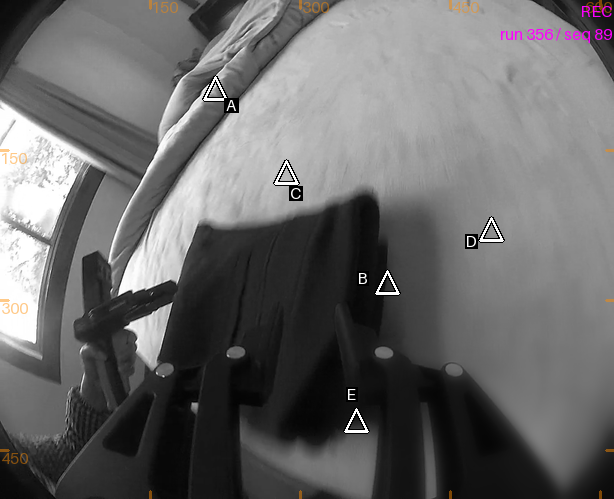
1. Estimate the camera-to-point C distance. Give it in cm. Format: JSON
{"estimate_cm": 34.9}
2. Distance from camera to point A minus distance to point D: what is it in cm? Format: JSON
{"estimate_cm": 52.5}
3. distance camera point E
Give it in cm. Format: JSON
{"estimate_cm": 16.0}
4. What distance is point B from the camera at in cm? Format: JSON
{"estimate_cm": 18.9}
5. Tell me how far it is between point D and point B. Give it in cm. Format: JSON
{"estimate_cm": 9.9}
